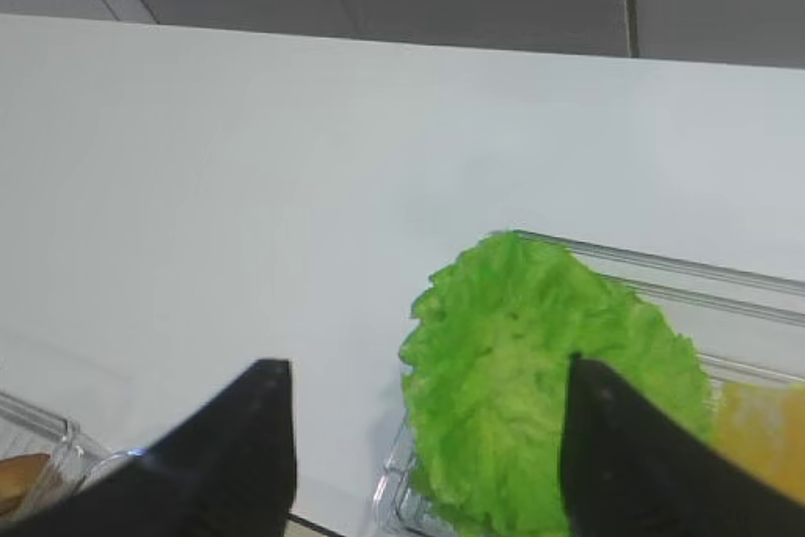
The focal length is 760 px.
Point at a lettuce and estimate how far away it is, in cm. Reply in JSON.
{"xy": [504, 314], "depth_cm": 30.7}
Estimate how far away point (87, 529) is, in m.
0.07
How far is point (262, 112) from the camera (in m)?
0.53
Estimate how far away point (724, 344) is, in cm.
32.9
